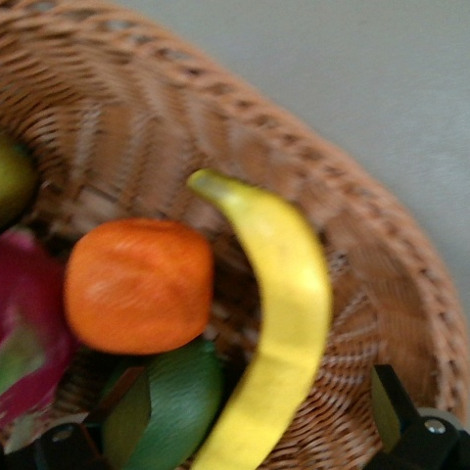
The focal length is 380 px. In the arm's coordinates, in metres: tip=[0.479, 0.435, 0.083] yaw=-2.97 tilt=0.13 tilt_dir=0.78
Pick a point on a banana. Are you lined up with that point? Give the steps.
Banana: at (276, 324)
Going straight down, the gripper lands at: (271, 339)
Error right in the image ≈ 0.002 m
Error up in the image ≈ 0.008 m
Image right, in the arm's axes = (cos(yaw), sin(yaw)) = (cos(-2.97), sin(-2.97)) = (-0.985, -0.171)
Image up, in the arm's axes = (-sin(yaw), cos(yaw)) = (0.171, -0.985)
Move = error right × image right + error up × image up = 0.002 × (-0.985, -0.171) + 0.008 × (0.171, -0.985) = (-0.001, -0.008) m
New position = tip + move = (0.479, 0.435) + (-0.001, -0.008) = (0.478, 0.427) m
Length of the move = √((-0.001)² + (-0.008)²) = 0.008 m
Lined up (within 0.02 m)? 0.008 < 0.02, so yes
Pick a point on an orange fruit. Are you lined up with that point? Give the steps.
Orange fruit: at (139, 284)
Going straight down, the gripper lands at: (271, 339)
Error right in the image ≈ -0.057 m
Error up in the image ≈ 0.036 m
Image right, in the arm's axes = (cos(yaw), sin(yaw)) = (cos(-2.97), sin(-2.97)) = (-0.985, -0.171)
Image up, in the arm's axes = (-sin(yaw), cos(yaw)) = (0.171, -0.985)
Move = error right × image right + error up × image up = -0.057 × (-0.985, -0.171) + 0.036 × (0.171, -0.985) = (0.062, -0.026) m
New position = tip + move = (0.479, 0.435) + (0.062, -0.026) = (0.541, 0.409) m
Length of the move = √(0.062² + (-0.026)²) = 0.067 m
Lined up (within 0.02 m)? 0.067 ≥ 0.02, so no
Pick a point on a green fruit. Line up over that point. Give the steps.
Green fruit: at (167, 409)
Going straight down, the gripper lands at: (271, 339)
Error right in the image ≈ -0.053 m
Error up in the image ≈ -0.035 m
Image right, in the arm's axes = (cos(yaw), sin(yaw)) = (cos(-2.97), sin(-2.97)) = (-0.985, -0.171)
Image up, in the arm's axes = (-sin(yaw), cos(yaw)) = (0.171, -0.985)
Move = error right × image right + error up × image up = -0.053 × (-0.985, -0.171) + (-0.035) × (0.171, -0.985) = (0.046, 0.044) m
New position = tip + move = (0.479, 0.435) + (0.046, 0.044) = (0.525, 0.479) m
Length of the move = √(0.046² + 0.044²) = 0.064 m
Lined up before the move (within 0.02 m)? 0.064 ≥ 0.02, so no
